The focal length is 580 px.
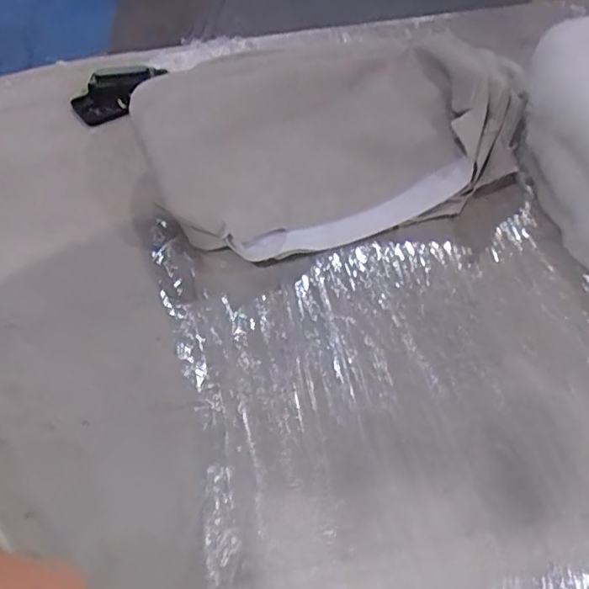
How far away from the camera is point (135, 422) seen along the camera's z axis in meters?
0.525

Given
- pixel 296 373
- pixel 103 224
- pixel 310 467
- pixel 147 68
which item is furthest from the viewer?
pixel 147 68

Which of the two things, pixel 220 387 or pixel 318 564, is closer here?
pixel 318 564

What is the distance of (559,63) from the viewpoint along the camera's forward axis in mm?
706

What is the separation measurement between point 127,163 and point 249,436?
1.423 feet

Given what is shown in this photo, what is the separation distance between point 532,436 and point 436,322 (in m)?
0.145

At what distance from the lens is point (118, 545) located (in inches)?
17.99

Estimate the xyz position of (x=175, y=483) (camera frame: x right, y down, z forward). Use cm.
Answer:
(-10.0, 15.9, 48.5)

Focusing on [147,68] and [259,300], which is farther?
[147,68]

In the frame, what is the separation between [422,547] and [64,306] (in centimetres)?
43.8

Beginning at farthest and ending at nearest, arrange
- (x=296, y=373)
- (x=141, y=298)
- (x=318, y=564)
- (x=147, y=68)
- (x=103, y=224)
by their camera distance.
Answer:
(x=147, y=68), (x=103, y=224), (x=141, y=298), (x=296, y=373), (x=318, y=564)

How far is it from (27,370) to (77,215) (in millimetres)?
222

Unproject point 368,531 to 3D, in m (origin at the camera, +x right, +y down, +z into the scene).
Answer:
(0.059, 0.187, 0.456)

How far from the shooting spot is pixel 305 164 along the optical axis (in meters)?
0.674

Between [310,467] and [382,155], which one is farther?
[382,155]

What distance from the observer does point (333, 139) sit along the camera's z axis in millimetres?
688

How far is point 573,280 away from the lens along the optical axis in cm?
62.1

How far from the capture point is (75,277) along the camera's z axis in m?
0.659

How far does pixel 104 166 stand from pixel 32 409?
367 millimetres

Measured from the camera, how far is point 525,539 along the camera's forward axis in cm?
45.2

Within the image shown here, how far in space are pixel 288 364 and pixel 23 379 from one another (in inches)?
10.33

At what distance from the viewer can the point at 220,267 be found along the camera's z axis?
647mm

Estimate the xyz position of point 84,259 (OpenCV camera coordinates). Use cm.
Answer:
(-24.3, -4.0, 66.9)
